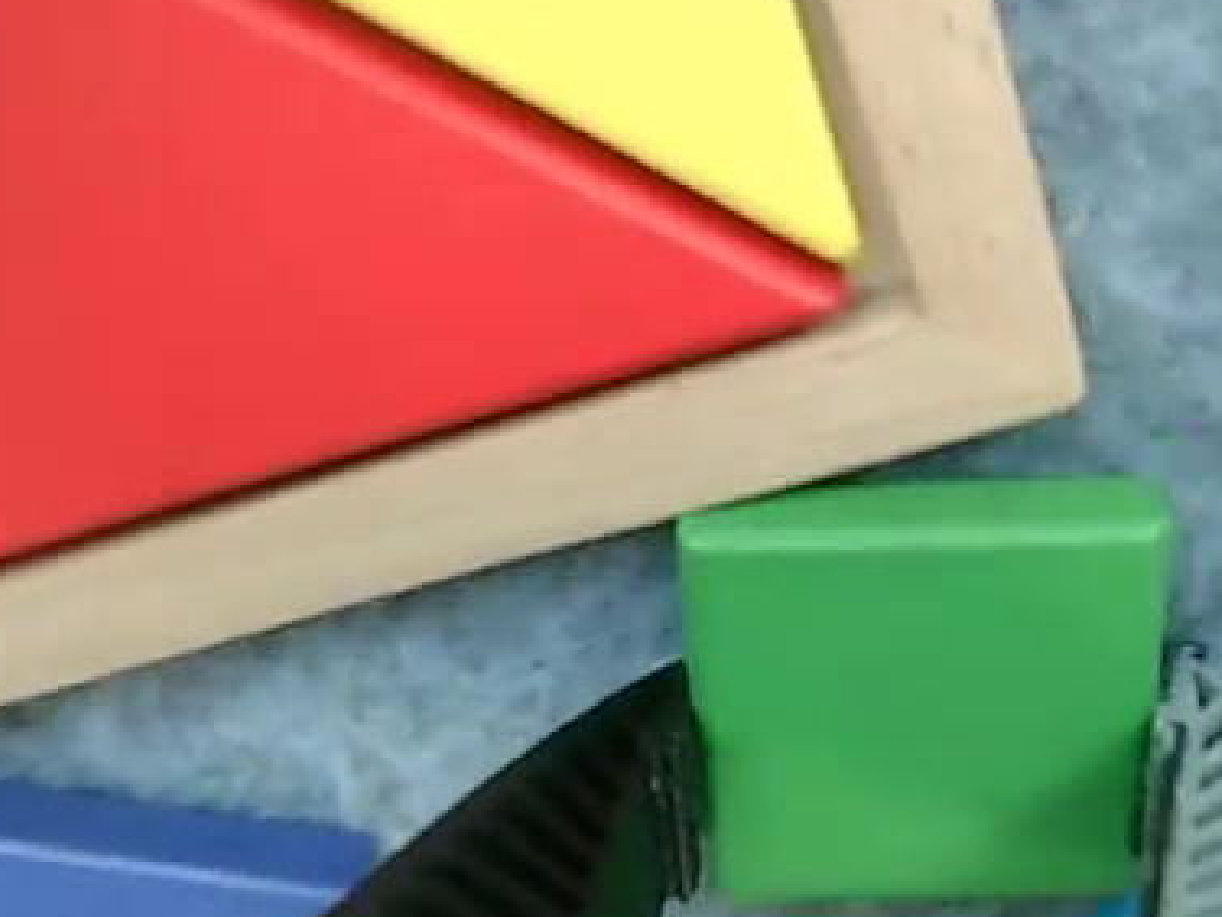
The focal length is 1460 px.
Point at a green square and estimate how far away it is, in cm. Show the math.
Pixel: (927, 658)
Endpoints: (692, 694), (1154, 686)
Apparent size = sqrt((1154 - 692)**2 + (694 - 686)**2) = 462 px
Actual size ~ 3.8 cm
Distance from the camera = focal length * actual size / apparent size = 1460 * 3.8 / 462 = 12.0 cm
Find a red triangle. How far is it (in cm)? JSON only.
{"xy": [125, 235], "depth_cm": 10.9}
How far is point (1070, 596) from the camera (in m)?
0.116
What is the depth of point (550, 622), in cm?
13.3
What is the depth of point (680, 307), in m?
0.109
